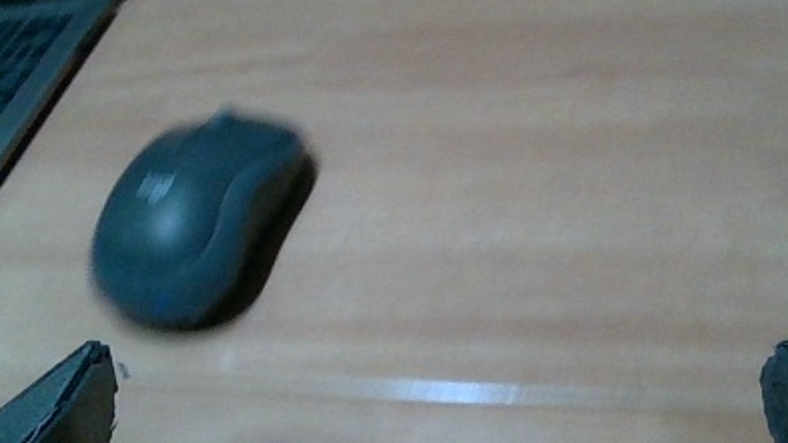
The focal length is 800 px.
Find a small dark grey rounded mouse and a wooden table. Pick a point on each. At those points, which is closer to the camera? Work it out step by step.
Small dark grey rounded mouse: pixel (197, 225), depth ≈ 25.6 cm
Wooden table: pixel (630, 107), depth ≈ 32.1 cm
Comparison: 25.6 < 32.1
Answer: small dark grey rounded mouse
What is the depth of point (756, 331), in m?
0.235
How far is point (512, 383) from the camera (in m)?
0.238
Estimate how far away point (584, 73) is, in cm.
34.3
